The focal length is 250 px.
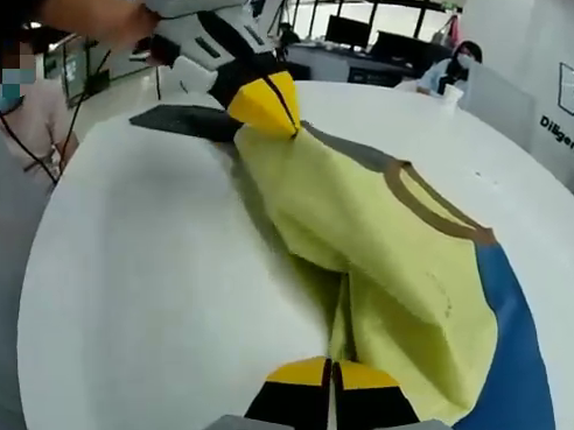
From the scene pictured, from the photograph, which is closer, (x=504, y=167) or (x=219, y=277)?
(x=219, y=277)

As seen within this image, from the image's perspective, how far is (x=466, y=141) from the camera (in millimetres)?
400

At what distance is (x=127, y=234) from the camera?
170mm

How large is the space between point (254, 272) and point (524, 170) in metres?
0.622

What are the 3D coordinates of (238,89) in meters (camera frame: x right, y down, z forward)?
(-0.033, -0.080, 0.140)

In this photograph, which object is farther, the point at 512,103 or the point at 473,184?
the point at 512,103

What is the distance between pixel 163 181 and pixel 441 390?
0.273 m

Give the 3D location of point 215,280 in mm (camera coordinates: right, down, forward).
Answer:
(-45, 39, 144)

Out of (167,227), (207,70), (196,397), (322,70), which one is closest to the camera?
(196,397)

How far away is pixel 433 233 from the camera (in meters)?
0.179

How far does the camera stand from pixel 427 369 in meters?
0.088

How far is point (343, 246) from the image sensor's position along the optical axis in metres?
0.126

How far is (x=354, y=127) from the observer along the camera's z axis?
0.342 meters

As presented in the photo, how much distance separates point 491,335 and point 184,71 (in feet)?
0.851

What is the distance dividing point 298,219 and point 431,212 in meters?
0.133

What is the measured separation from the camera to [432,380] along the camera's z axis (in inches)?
3.44

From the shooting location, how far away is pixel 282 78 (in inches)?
6.28

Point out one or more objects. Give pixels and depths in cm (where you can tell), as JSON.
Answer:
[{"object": "grey sleeve", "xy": [191, 121], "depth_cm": 33.6}, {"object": "person", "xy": [11, 106]}, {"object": "shirt", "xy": [518, 386]}]
